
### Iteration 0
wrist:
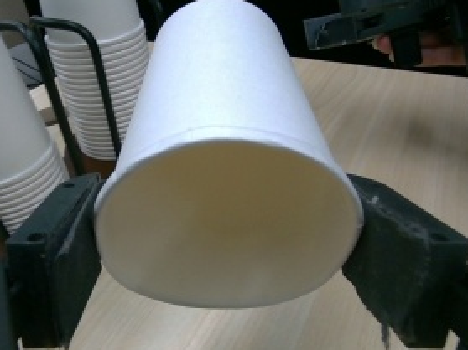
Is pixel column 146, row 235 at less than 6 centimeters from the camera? nope
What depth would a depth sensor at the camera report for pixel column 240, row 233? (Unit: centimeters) 8
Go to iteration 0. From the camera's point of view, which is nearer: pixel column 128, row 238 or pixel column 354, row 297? pixel column 128, row 238

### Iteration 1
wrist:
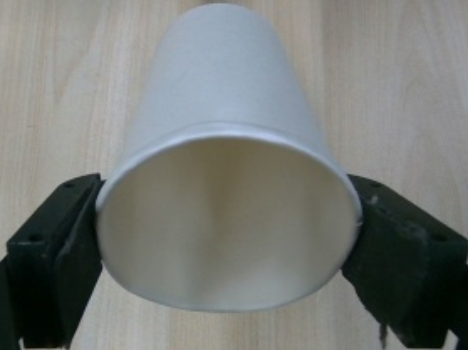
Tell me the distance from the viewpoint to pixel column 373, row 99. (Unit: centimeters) 20
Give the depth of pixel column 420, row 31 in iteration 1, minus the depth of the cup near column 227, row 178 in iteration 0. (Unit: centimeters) 14

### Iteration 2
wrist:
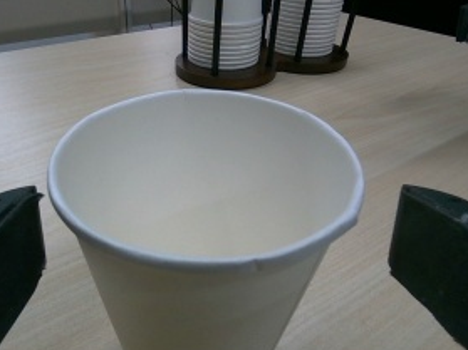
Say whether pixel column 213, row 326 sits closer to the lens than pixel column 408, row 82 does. yep
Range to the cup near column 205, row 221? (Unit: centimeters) 14
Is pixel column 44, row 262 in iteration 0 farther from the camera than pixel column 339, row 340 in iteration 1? nope
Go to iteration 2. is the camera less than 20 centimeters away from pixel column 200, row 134 yep
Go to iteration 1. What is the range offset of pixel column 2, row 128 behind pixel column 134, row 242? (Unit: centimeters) 11
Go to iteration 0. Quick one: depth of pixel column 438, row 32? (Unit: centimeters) 30
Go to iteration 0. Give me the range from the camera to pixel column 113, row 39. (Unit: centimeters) 24
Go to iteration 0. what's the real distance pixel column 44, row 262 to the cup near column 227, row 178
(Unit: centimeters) 4
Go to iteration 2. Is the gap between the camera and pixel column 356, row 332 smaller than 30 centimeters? yep
